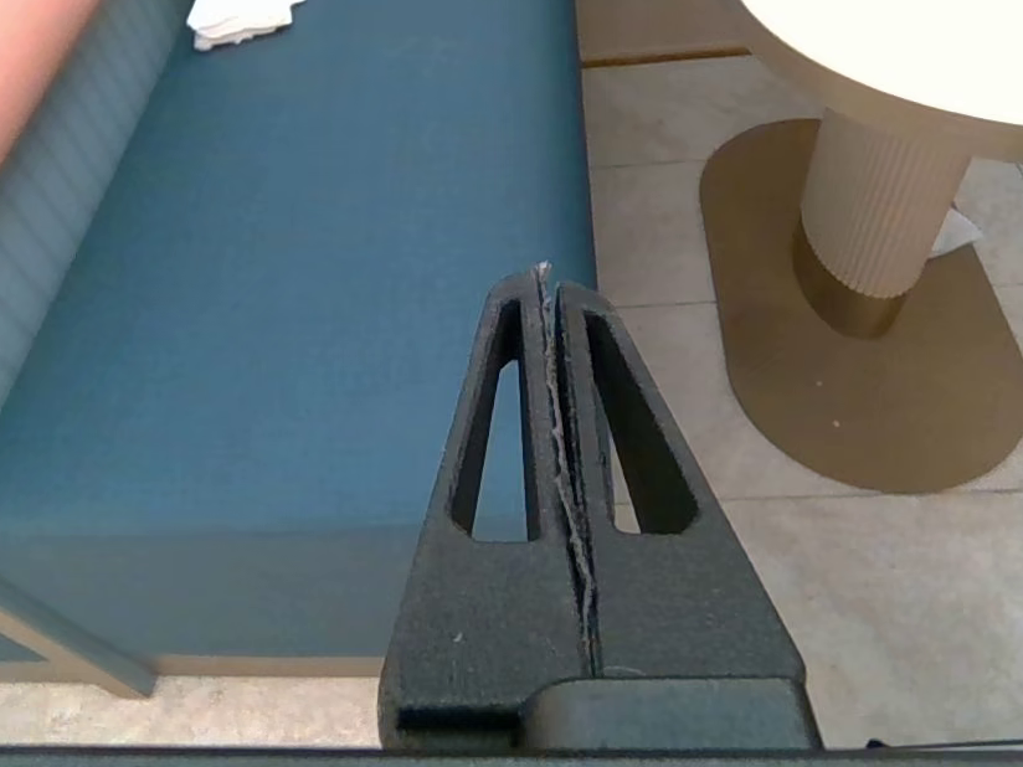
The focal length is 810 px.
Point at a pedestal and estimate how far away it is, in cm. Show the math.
Location: (878, 371)
Opposite edges: (724, 343), (984, 271)
Span in the image = √((984 − 724)² + (343 − 271)²) = 270 px
Physical span ≈ 43.0 cm
Distance from the camera = focal length × physical span / span in the image = 810 × 43.0 / 270 = 129.0 cm
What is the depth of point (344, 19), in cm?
103.2
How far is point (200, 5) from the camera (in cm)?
104.7
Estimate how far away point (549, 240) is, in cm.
73.6
